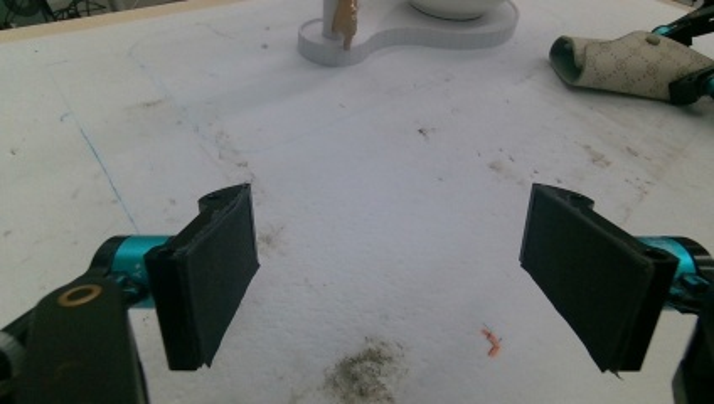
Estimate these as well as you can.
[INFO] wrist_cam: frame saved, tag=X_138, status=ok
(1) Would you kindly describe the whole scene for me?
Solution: Two black gripper jaws with teal parts reach over a white surface marked with dirt smudges and blue lines. At the top is a pale grey curved stand with a white rounded object on it and something brown hanging beside a post. On the right, a beige patterned item is curled up next to another black and teal mechanism.
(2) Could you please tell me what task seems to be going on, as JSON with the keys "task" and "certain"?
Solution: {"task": "possibly handling or wiping with a beige patterned cloth-like item using robot grippers", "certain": false}
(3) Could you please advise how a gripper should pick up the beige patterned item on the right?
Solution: Close the jaws gently on its edge, since it looks like a soft, flexible material.
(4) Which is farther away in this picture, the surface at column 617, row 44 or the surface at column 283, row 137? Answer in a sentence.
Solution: Between the surface at column 283, row 137 and the surface at column 617, row 44, the one that lies farther from the camera is the surface at column 617, row 44.
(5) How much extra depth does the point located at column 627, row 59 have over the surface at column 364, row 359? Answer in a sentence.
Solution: In this image, the point located at column 627, row 59 is behind the surface at column 364, row 359 by roughly 0.141 meters.
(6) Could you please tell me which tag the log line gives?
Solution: The tag is X_138.
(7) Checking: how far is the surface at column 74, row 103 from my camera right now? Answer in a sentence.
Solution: Looking through the camera, the surface at column 74, row 103 is about 0.229 meters away.
